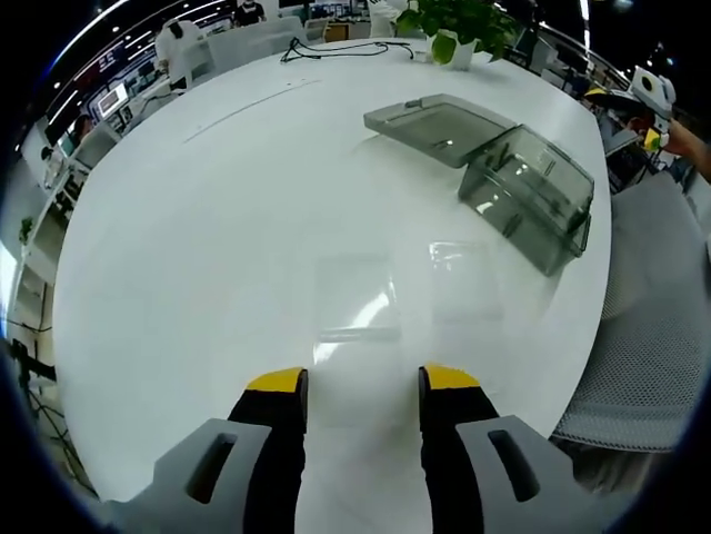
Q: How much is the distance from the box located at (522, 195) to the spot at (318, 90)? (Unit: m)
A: 0.356 metres
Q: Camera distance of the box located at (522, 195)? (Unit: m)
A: 0.194 metres
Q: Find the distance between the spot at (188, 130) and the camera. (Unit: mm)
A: 292 millimetres
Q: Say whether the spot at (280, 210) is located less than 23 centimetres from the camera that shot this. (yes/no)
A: yes
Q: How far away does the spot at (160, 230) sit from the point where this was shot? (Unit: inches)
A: 7.0 inches
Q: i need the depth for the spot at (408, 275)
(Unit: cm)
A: 15.3 centimetres
